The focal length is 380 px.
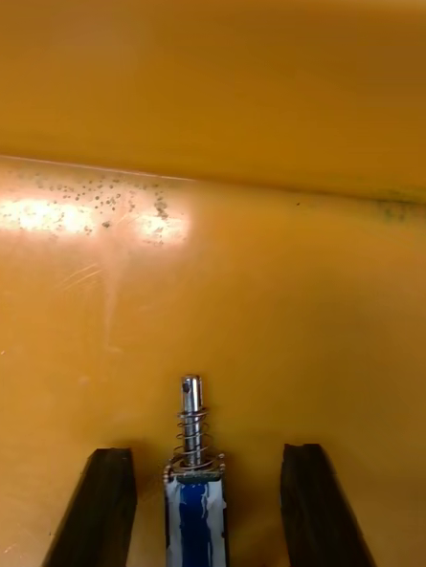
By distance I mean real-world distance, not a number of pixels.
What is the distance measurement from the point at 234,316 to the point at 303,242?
2.8cm

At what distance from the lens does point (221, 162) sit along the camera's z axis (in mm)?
91

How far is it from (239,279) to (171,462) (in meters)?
0.052

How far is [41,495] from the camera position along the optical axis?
0.343 ft

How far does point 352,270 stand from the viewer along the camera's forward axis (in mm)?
103

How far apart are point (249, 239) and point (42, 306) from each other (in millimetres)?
60

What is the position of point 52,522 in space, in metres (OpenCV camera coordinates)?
(-0.045, 0.067, 0.105)

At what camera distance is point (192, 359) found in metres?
0.104

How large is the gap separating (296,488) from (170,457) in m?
0.036

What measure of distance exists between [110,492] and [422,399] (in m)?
0.085

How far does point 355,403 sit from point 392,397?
1.0 cm

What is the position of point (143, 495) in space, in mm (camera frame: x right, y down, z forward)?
(-20, 59, 104)

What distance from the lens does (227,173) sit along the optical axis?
9.7cm

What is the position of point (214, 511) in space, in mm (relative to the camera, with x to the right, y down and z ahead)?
(0, 56, 92)

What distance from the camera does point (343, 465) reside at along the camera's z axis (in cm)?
10.4

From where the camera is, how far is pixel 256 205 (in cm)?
10.3

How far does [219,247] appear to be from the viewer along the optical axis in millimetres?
103

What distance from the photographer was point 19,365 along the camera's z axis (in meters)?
0.104
